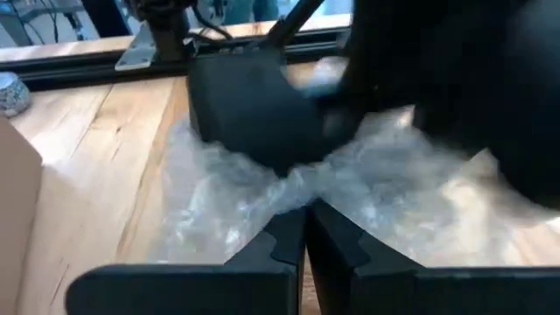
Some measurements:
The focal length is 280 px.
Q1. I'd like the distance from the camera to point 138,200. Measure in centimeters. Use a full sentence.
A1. Along the camera's viewing axis, point 138,200 is 22.9 centimeters out.

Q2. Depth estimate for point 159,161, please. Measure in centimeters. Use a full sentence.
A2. Relative to the camera, point 159,161 sits at a depth of 25.8 centimeters.

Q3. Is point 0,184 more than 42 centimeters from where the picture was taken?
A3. no

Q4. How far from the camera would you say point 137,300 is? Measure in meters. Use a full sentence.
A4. Along the camera's viewing axis, point 137,300 is 0.034 meters out.

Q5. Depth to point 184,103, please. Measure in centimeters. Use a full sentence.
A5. Point 184,103 lies at roughly 31.9 centimeters from the camera.

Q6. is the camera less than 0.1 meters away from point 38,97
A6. no

